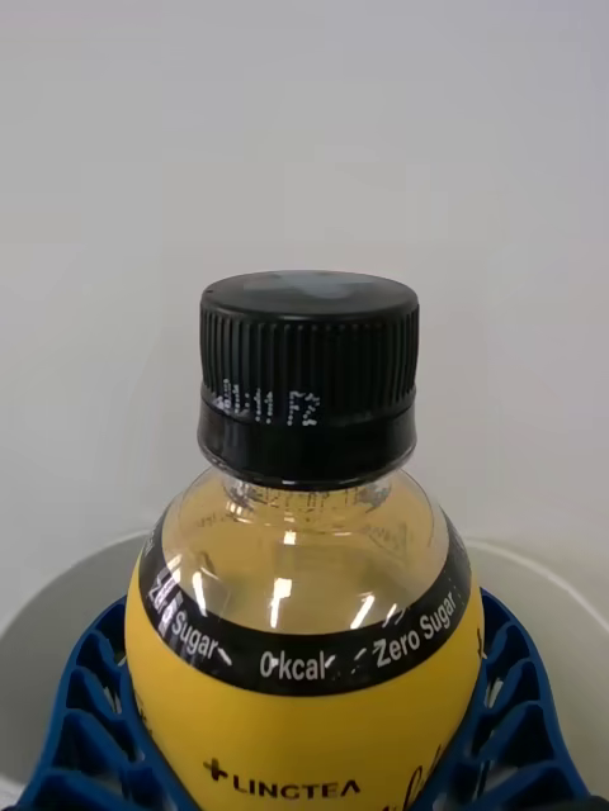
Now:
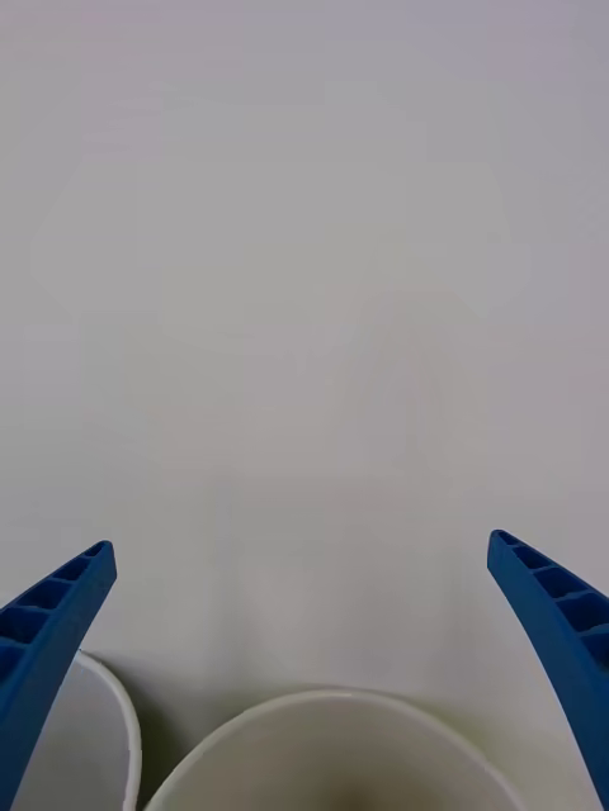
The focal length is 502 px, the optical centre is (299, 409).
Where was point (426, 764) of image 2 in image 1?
[497, 595]
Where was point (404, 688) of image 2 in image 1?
[474, 538]
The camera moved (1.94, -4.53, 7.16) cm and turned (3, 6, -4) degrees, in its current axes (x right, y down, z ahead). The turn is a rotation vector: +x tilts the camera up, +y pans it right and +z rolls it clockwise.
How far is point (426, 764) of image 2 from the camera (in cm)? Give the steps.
Match in image 1: (497, 595)
Lens distortion: too large to triangulate
Depth ≈ 27.9 cm
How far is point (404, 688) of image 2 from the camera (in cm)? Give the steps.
Match in image 1: (474, 538)
Lens distortion: small
Corrected for the turn = (474, 538) rotated by (-3, -6, 4) degrees = (409, 572)
Shift in y = 572 - 688 = -116 px
Pixels from centre = 572 - 409 = 163 px
Depth = (focal length * move down - pixels from centre * move ahead) / shift = (502 * (-4.53) - 163 * 7.16) / (-116) = (-2274.06 - 1167.08) / (-116) = -3441.14 / (-116) = 29.7 cm
